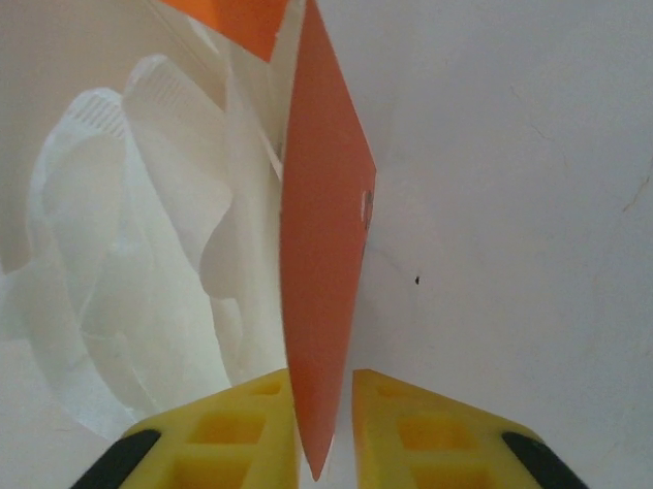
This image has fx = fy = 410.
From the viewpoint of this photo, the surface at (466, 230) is 187 mm away.
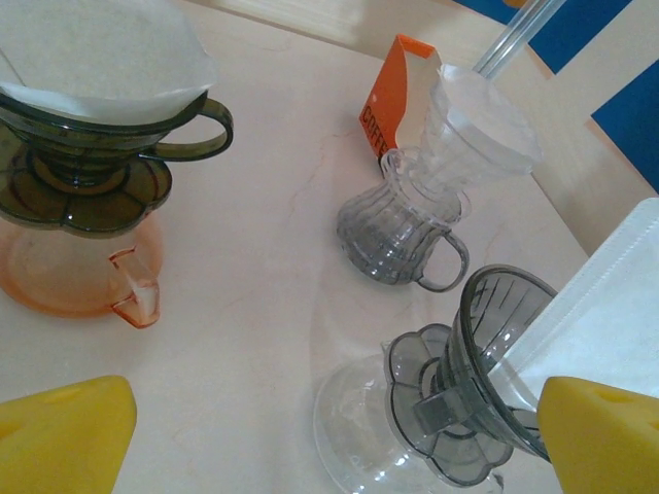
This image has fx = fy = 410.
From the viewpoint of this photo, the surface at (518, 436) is 167 mm away.
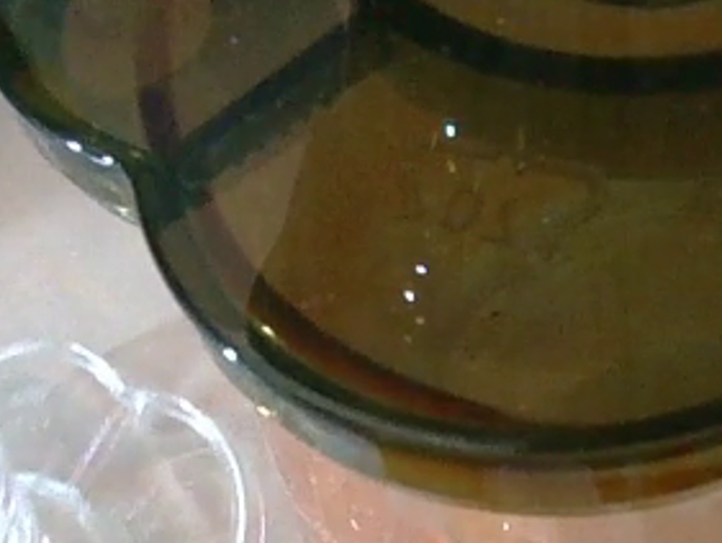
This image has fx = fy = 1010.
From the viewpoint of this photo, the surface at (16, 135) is 235 mm away.
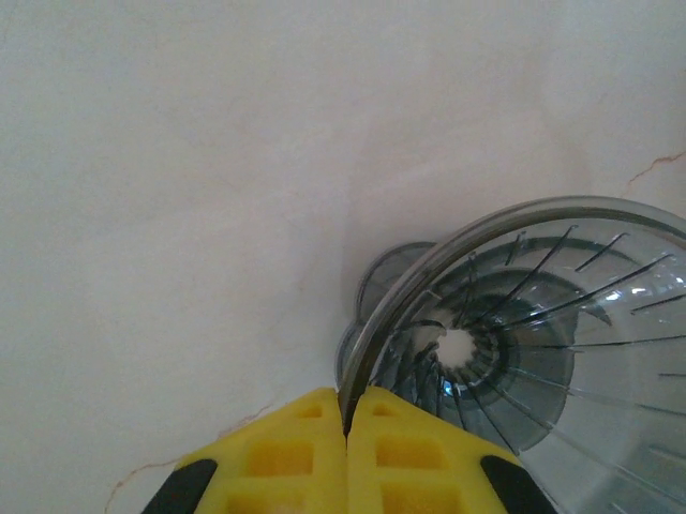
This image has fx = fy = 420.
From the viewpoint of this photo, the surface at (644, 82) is 169 mm away.
